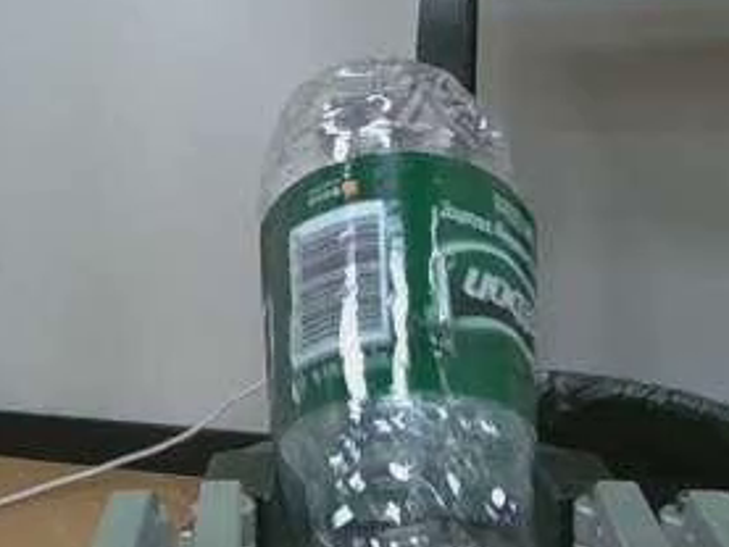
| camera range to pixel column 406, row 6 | 1029mm |
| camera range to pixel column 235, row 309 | 1156mm |
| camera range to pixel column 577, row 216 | 1060mm |
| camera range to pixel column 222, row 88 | 1087mm |
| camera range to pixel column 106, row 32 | 1093mm |
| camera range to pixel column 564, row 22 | 1008mm |
